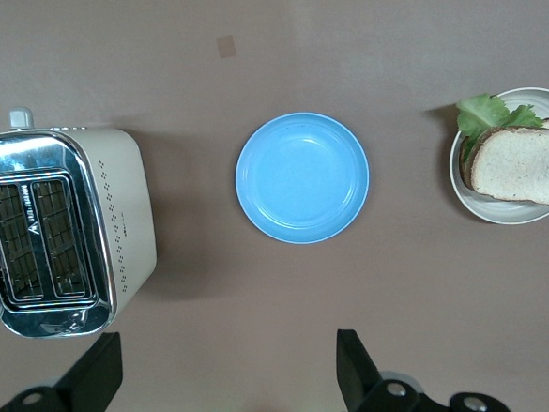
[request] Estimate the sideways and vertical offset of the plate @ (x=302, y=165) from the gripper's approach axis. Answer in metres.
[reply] Right: 0.083 metres / up: 0.080 metres.
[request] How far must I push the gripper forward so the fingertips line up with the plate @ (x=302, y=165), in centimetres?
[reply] 40.0 centimetres.
